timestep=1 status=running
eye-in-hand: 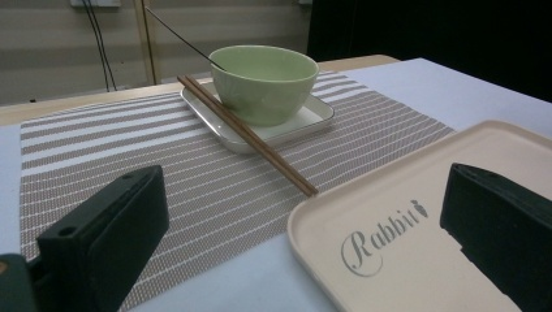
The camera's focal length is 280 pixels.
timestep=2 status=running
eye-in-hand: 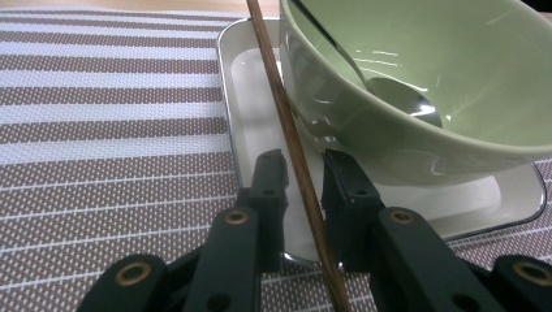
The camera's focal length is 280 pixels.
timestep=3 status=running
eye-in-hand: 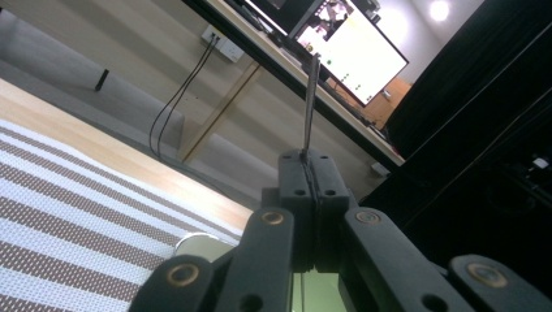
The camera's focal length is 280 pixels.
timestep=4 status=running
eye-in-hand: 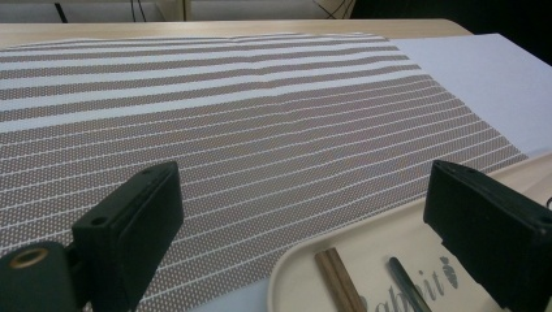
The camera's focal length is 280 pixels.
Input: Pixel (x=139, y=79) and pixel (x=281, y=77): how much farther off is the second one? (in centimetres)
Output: about 4.5 cm
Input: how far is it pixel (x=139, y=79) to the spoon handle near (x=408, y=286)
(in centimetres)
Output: about 26.3 cm
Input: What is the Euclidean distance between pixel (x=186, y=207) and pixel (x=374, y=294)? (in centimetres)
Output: about 12.7 cm
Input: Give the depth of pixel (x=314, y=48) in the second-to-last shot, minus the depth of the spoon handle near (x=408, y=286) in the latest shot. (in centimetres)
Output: 144.0 cm
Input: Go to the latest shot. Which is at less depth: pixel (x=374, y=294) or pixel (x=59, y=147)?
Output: pixel (x=374, y=294)
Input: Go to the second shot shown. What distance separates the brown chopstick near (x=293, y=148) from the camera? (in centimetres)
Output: about 10.4 cm
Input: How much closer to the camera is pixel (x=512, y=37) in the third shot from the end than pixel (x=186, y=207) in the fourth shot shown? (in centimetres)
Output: 5.1 cm
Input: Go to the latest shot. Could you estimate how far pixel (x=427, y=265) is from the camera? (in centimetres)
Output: about 18.5 cm
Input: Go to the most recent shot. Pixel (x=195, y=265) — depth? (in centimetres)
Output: about 16.0 cm
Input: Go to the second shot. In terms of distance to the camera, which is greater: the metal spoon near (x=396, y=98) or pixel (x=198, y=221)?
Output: the metal spoon near (x=396, y=98)
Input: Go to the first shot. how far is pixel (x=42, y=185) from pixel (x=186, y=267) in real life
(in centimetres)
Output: about 14.6 cm
